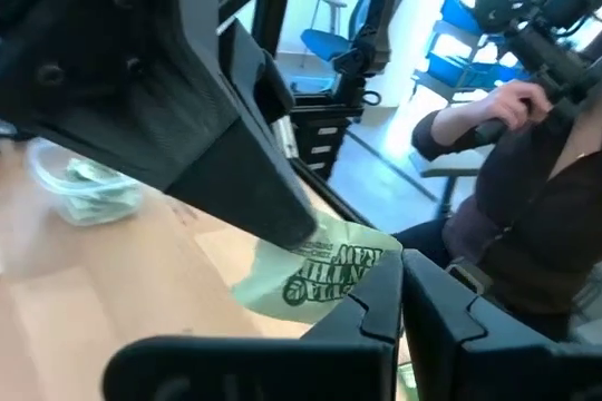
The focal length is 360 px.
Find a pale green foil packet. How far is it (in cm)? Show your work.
Pixel: (299, 282)
Edge pixels: (253, 311), (354, 223)
Apparent size = √((354 - 253)² + (311 - 223)²) = 134 px
Actual size ≈ 4.2 cm
Depth = focal length × actual size / apparent size = 360 × 4.2 / 134 = 11.3 cm
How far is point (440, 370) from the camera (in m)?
0.067
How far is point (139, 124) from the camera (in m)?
0.097
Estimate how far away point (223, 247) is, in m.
0.381
